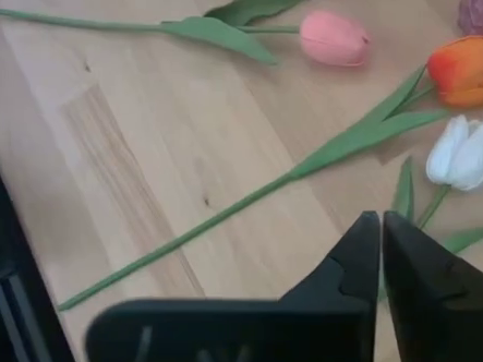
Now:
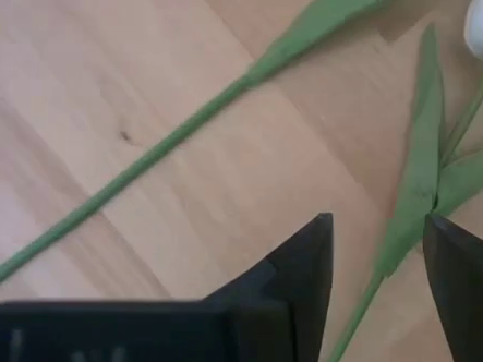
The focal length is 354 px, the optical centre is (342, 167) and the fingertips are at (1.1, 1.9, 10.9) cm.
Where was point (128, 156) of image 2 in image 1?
[205, 214]
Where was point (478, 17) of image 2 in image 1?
[432, 161]
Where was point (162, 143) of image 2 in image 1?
[229, 209]
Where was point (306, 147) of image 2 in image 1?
[320, 224]
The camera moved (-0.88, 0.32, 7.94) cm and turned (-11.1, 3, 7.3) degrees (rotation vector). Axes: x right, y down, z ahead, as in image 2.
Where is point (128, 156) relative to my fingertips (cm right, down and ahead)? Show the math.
Same point in image 1: (205, 214)
Lens distortion: small
Without the rotation = (205, 214) rotated by (11.1, -3, -7.3) degrees = (188, 164)
Parallax in x = 188 - 128 = 60 px
Pixels from centre = 188 - 342 = -154 px
Depth = (focal length * move right - pixels from centre * move ahead) / parallax = (354 * (-0.88) - (-154) * 7.94) / 60 = (-311.52 - (-1222.76)) / 60 = 911.24 / 60 = 15.2 cm
Right of the camera ≈ -9.4 cm
Down from the camera ≈ -0.5 cm
Offset = (right, down, depth) - fingertips = (-9.4, -0.5, 15.2) - (1.1, 1.9, 10.9) = (-10.5, -2.4, 4.3) cm
Is that point where the fingertips would close? no
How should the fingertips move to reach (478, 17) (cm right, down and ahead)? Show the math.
Same point in image 1: (432, 161)
Lens distortion: small
Without the rotation = (432, 161) rotated by (11.1, -3, -7.3) degrees = (409, 81)
Parallax in x = 409 - 478 = -69 px
Pixels from centre = 409 - 342 = 67 px
Depth = (focal length * move right - pixels from centre * move ahead) / parallax = (354 * (-0.88) - 67 * 7.94) / (-69) = (-311.52 - 531.98) / (-69) = -843.5 / (-69) = 12.2 cm
Right of the camera = (x - centre x) * depth / focal length = (478 - 342) * 12.2 / 354 = 4.7 cm
Down from the camera = (y - centre y) * depth / focal length = (17 - 167) * 12.2 / 354 = -5.2 cm
Offset = (right, down, depth) - fingertips = (4.7, -5.2, 12.2) - (1.1, 1.9, 10.9) = (3.6, -7.1, 1.3) cm
Is that point where the fingertips would close? no
